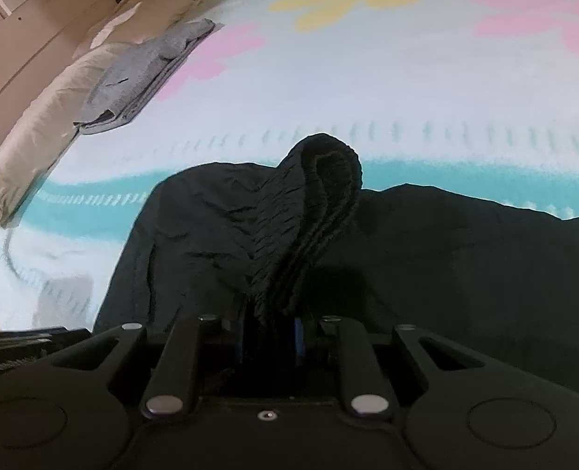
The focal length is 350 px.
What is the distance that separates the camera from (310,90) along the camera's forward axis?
34.4cm

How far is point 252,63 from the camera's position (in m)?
0.432

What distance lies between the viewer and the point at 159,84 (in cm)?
52.4

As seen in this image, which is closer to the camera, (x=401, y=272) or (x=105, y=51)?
(x=401, y=272)

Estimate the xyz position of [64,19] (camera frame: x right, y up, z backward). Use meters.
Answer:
(-0.660, 0.640, -0.722)

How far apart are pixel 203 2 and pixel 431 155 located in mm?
842

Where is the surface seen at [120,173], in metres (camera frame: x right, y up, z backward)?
(-0.216, 0.078, -0.403)

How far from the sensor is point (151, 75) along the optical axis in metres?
0.515

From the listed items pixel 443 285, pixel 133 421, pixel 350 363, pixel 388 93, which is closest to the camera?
pixel 133 421

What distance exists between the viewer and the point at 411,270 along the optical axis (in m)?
0.167

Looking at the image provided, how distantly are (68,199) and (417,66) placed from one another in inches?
18.82

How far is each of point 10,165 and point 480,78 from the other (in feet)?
2.333

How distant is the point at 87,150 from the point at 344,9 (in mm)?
471

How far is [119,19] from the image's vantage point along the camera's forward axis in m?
0.765

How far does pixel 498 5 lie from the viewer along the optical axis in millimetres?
316

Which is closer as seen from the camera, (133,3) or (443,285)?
(443,285)

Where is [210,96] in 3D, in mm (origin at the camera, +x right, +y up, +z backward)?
(-103, 182, -423)

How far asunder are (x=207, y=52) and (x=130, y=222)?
1.161 feet

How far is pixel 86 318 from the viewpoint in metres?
0.276

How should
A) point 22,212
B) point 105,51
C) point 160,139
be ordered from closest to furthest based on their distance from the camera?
point 160,139 < point 22,212 < point 105,51

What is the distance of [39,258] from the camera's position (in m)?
0.370

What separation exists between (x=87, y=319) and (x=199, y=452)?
0.948ft

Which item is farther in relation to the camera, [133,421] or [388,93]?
[388,93]
